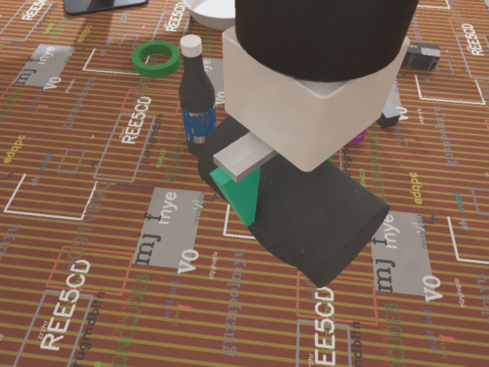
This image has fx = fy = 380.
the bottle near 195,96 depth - 604 millimetres
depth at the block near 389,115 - 752 millimetres
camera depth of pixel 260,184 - 227 millimetres
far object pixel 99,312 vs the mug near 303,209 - pixel 99,312
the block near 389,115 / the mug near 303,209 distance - 614 millimetres
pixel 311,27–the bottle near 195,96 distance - 498 millimetres
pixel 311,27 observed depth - 124 millimetres
